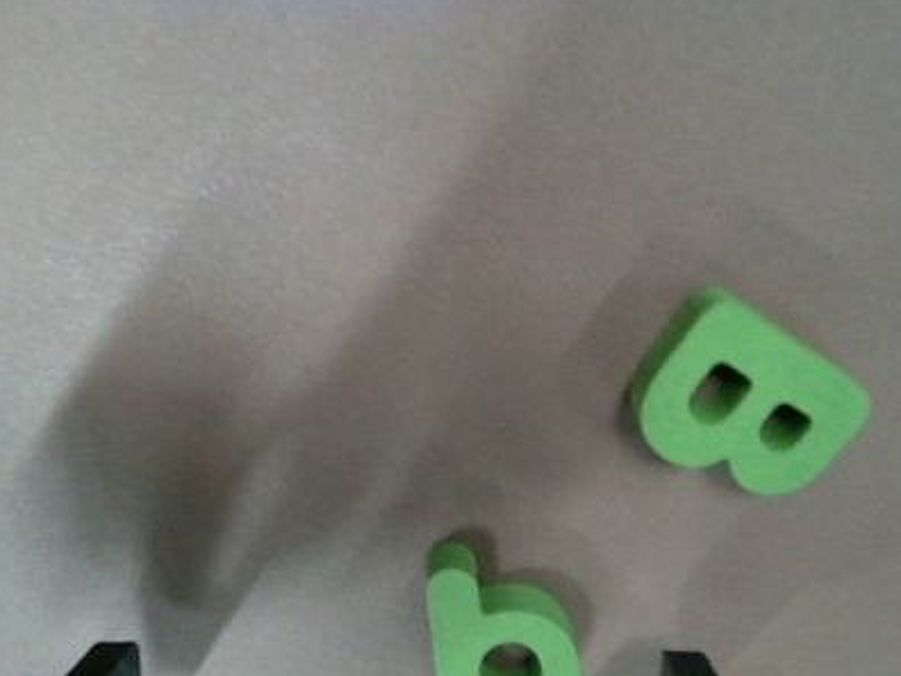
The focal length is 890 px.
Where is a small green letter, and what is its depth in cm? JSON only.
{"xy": [478, 622], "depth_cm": 14.4}
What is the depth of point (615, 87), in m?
0.12
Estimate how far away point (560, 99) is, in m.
0.12
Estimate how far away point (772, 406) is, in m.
0.13
